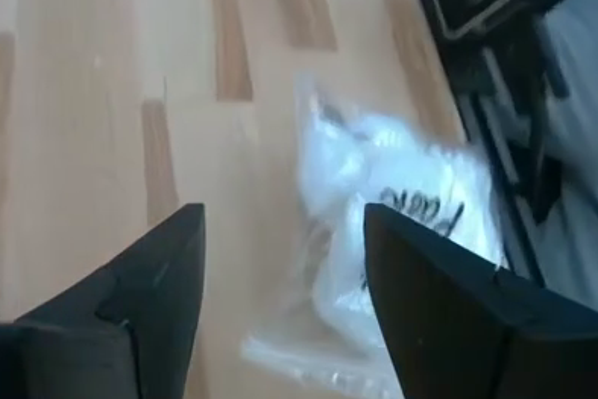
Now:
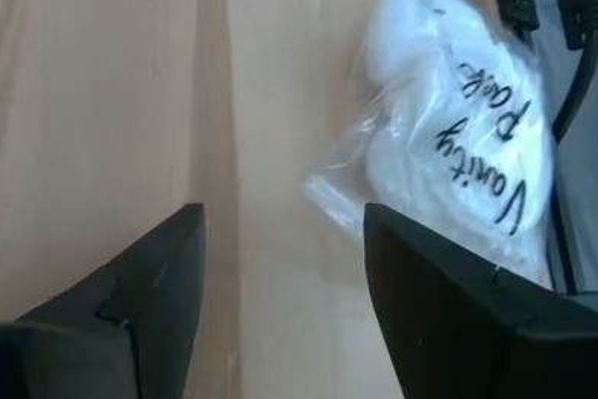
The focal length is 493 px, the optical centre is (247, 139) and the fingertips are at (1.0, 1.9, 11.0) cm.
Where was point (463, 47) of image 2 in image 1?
[385, 172]
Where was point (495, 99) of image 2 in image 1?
[426, 213]
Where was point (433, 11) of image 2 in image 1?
[357, 138]
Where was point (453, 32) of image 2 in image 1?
[375, 159]
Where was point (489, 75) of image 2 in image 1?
[413, 193]
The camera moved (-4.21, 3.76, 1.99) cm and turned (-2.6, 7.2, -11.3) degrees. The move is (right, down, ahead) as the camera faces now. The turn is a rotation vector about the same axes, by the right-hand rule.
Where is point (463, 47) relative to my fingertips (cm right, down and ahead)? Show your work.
In image 1: (385, 172)
Lens distortion: small
With the camera's turn undone = (385, 172) rotated by (2.6, -7.2, 11.3) degrees = (314, 169)
Disparity in x = 314 - 463 = -149 px
Pixels from centre = 314 - 247 = 67 px
Depth = (focal length * move right - pixels from centre * move ahead) / disparity = (493 * (-4.21) - 67 * 1.99) / (-149) = (-2075.53 - 133.33) / (-149) = -2208.86 / (-149) = 14.8 cm
Right of the camera = (x - centre x) * depth / focal length = (463 - 247) * 14.8 / 493 = 6.5 cm
Down from the camera = (y - centre y) * depth / focal length = (47 - 139) * 14.8 / 493 = -2.8 cm
From the fingertips = (right, down, depth) - fingertips = (6.5, -2.8, 14.8) - (1.0, 1.9, 11.0) = (5.5, -4.7, 3.8) cm
If I closed now, would that point be between the fingertips? no
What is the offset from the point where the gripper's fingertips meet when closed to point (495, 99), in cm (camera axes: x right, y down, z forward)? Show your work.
In image 1: (426, 213)
Lens distortion: small
With the camera's turn undone = (426, 213) rotated by (2.6, -7.2, 11.3) degrees = (343, 214)
Disparity in x = 343 - 495 = -152 px
Pixels from centre = 343 - 247 = 96 px
Depth = (focal length * move right - pixels from centre * move ahead) / disparity = (493 * (-4.21) - 96 * 1.99) / (-152) = (-2075.53 - 191.04) / (-152) = -2266.57 / (-152) = 14.9 cm
Right of the camera = (x - centre x) * depth / focal length = (495 - 247) * 14.9 / 493 = 7.5 cm
Down from the camera = (y - centre y) * depth / focal length = (99 - 139) * 14.9 / 493 = -1.2 cm
From the fingertips = (right, down, depth) - fingertips = (7.5, -1.2, 14.9) - (1.0, 1.9, 11.0) = (6.5, -3.1, 3.9) cm
If I closed now, would that point be between the fingertips? no
